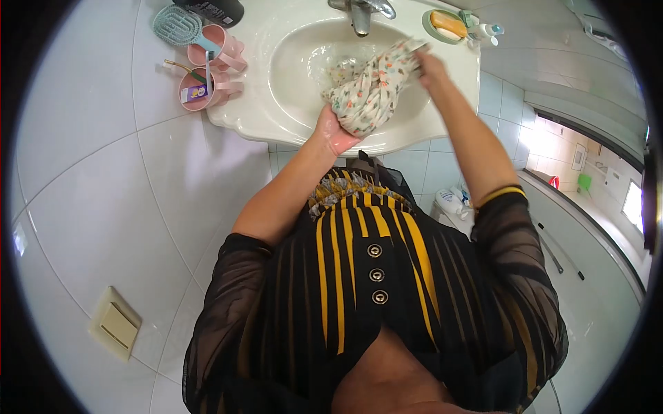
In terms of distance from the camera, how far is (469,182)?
0.293 m

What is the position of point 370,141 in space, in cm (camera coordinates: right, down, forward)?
(8.6, -14.8, 50.0)

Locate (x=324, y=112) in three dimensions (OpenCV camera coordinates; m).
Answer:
(-0.018, -0.147, 0.325)

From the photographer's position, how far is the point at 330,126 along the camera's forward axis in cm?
33.2

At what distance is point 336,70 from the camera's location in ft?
1.632

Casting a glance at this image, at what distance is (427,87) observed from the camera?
32.1 cm

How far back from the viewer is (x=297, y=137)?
1.646 feet

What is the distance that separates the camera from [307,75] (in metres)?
0.489

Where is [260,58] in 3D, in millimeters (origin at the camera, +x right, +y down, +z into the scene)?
(-175, -334, 385)

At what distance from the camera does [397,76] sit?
300 millimetres

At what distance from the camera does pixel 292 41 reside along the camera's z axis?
390 millimetres

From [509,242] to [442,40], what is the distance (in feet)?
1.656

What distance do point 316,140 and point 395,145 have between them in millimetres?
254

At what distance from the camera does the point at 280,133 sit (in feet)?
1.590

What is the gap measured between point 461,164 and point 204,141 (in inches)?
22.84
